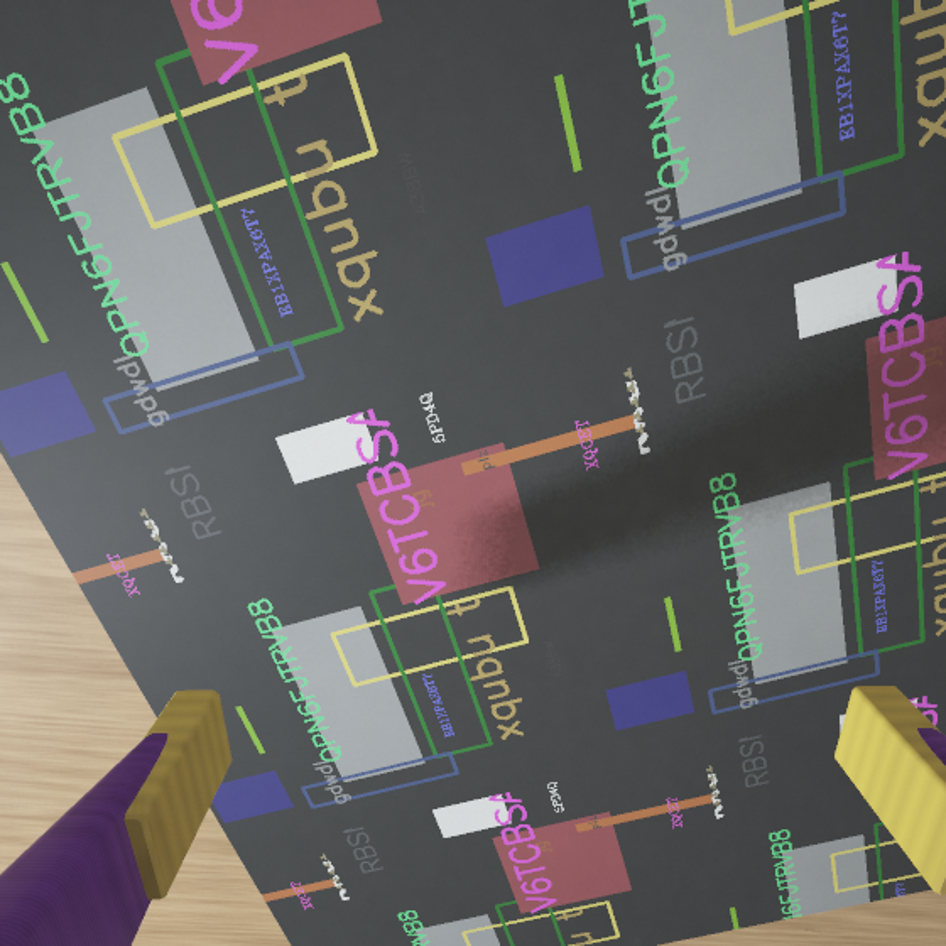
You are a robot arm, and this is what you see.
> The spot at pixel (718,156) — left of the gripper or not?
no
> What's the left-right, up-down, front-back correction to get the jaws on the box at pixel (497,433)? [m]
It needs 0.006 meters to the left, 0.044 meters up and 0.025 meters forward.
> how far should the hand go to the side and up or down to be in front of the spot at pixel (612,262)
[m]
Move the gripper 0.013 meters to the right and 0.073 meters up.
> What is the depth gap between the gripper fingertips and the spot at pixel (255,235), along the approach direction only? [m]
0.025 meters along the approach axis.
> Which way is the spot at pixel (255,235) from the fingertips, left or right, and how far? [m]
Around 0.046 meters to the left.
> How much reach is still needed along the approach axis to get level with the spot at pixel (612,262)? [m]
The spot at pixel (612,262) is 0.025 meters ahead.
> How far away along the pointing direction is the spot at pixel (718,156) from the gripper fingertips? [m]
Still 0.026 meters.
